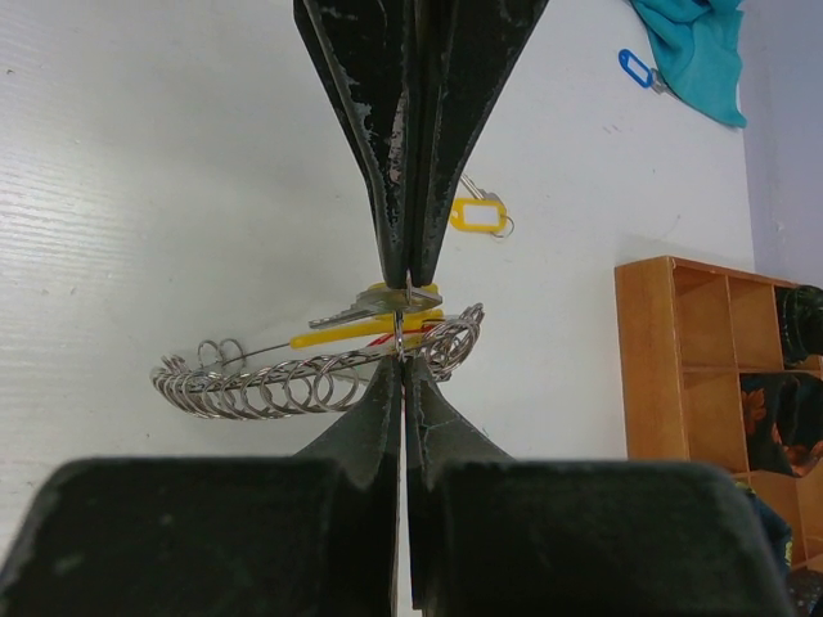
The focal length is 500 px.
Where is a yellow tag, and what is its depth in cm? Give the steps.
Position in the image: (472, 215)
Edges: (477, 232), (480, 200)
Size in the image = sqrt((480 - 477)**2 + (232 - 200)**2) = 32 px
Actual size ~ 2.3 cm
Distance = focal length * actual size / size in the image = 500 * 2.3 / 32 = 35.9 cm
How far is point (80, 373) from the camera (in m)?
0.217
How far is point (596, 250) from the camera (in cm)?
41.2
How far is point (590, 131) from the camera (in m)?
0.430
